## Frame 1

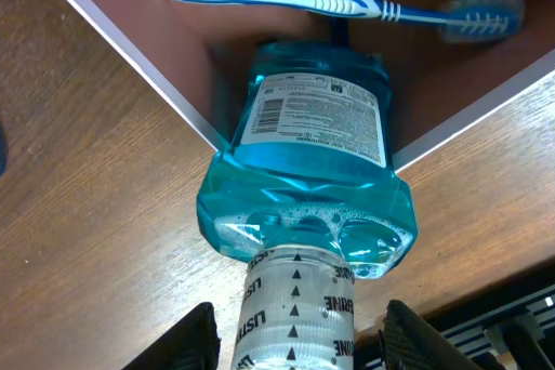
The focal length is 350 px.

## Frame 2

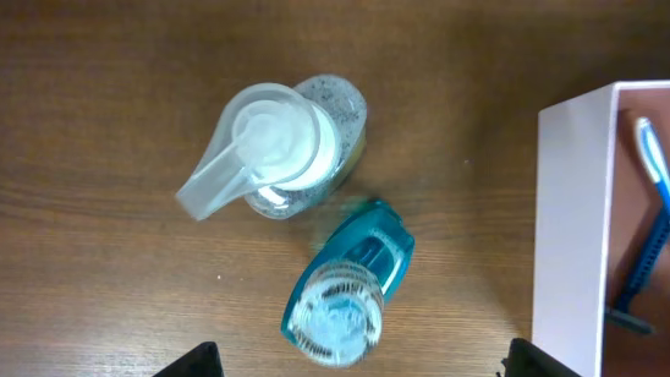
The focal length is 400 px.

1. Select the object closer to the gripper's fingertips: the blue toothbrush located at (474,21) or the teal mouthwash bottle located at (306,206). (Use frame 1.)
The teal mouthwash bottle.
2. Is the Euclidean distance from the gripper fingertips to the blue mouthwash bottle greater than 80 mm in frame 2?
No.
